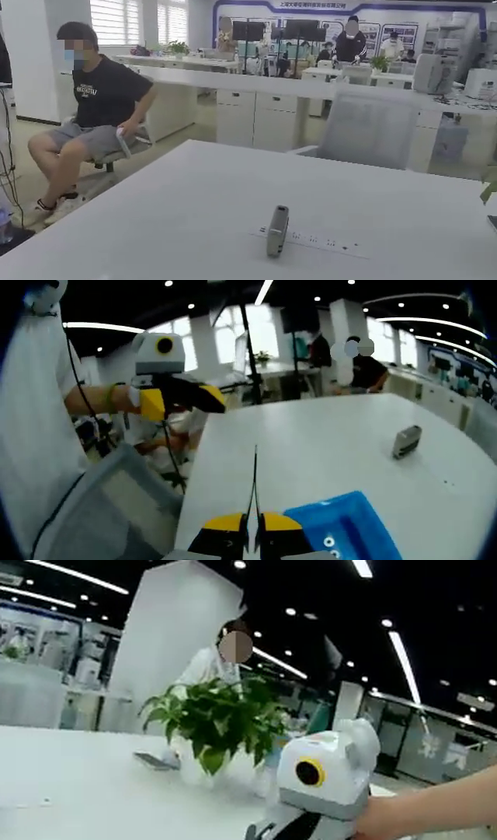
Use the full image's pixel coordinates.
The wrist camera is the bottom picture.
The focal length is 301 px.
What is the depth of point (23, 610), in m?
3.498
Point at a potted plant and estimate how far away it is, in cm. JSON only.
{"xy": [217, 721], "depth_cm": 73.4}
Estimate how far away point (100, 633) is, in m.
4.258
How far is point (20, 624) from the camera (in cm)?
353.1
